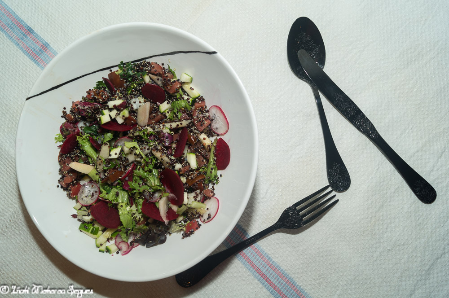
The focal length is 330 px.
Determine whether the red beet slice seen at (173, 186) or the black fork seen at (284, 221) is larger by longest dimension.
The black fork
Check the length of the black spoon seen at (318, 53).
~21.7 cm
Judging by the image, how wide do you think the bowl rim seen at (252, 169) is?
~24.9 cm
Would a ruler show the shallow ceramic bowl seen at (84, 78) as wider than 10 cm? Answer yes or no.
Yes
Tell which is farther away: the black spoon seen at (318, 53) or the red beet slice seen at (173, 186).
The black spoon
